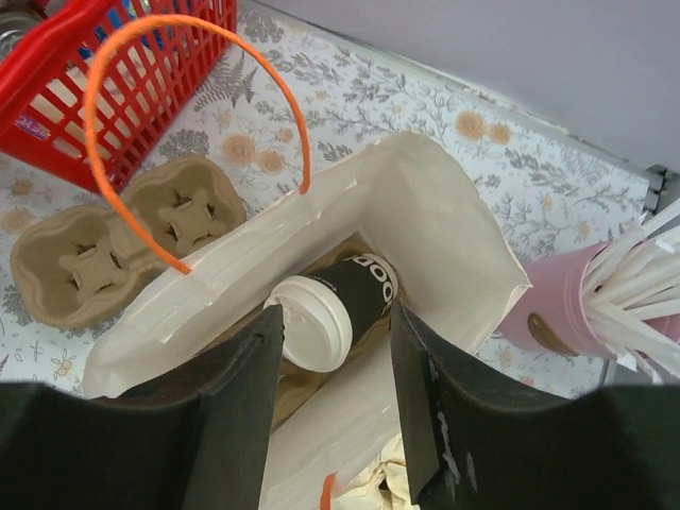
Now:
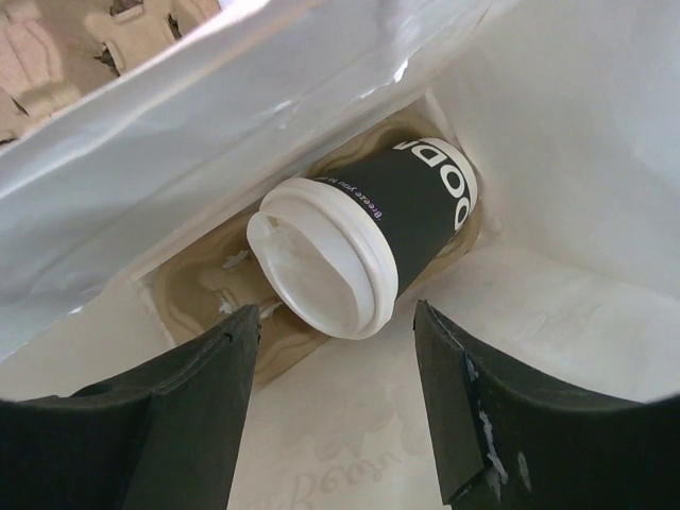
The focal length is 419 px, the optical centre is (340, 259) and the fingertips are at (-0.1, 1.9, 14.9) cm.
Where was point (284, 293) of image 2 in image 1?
[287, 351]
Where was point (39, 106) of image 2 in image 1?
[136, 262]
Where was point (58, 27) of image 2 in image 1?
[148, 219]
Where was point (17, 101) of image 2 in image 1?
[124, 261]
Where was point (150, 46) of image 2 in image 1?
[197, 222]
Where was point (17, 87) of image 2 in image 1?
[127, 253]
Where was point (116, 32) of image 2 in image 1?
[176, 216]
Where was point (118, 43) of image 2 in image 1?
[178, 222]
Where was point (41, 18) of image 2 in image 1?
[140, 215]
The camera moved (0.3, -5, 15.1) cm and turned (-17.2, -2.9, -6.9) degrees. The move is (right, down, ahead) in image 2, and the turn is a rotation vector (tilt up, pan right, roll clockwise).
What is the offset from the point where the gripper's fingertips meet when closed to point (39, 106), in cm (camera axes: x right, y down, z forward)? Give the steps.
Same point in image 1: (136, 262)
Lens distortion: small
Without the rotation = (136, 262) rotated by (17.2, 2.9, 6.9) degrees = (161, 110)
Disparity in x = 161 − 39 = 122 px
Pixels from centre = 161 − 340 = -179 px
Depth = (focal length × move right − pixels from centre × move ahead) / disparity = (419 × 0.3 − (-179) × 15.1) / 122 = (125.7 − (-2702.9)) / 122 = 2828.6 / 122 = 23.2 cm
Right of the camera ≈ -16.9 cm
Down from the camera ≈ -8.6 cm
From the fingertips = (right, down, depth) − fingertips = (-16.9, -8.6, 23.2) − (-0.1, 1.9, 14.9) = (-16.8, -10.5, 8.3) cm
Would the fingertips close on that exact spot? no
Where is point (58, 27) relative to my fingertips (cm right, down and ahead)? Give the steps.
Same point in image 1: (148, 219)
Lens distortion: small
Without the rotation = (148, 219) rotated by (17.2, 2.9, 6.9) degrees = (172, 63)
Disparity in x = 172 − 58 = 114 px
Pixels from centre = 172 − 340 = -168 px
Depth = (focal length × move right − pixels from centre × move ahead) / disparity = (419 × 0.3 − (-168) × 15.1) / 114 = (125.7 − (-2536.8)) / 114 = 2662.5 / 114 = 23.4 cm
Right of the camera ≈ -16.0 cm
Down from the camera ≈ -13.2 cm
From the fingertips = (right, down, depth) − fingertips = (-16.0, -13.2, 23.4) − (-0.1, 1.9, 14.9) = (-15.9, -15.1, 8.5) cm
Would the fingertips close on that exact spot? no
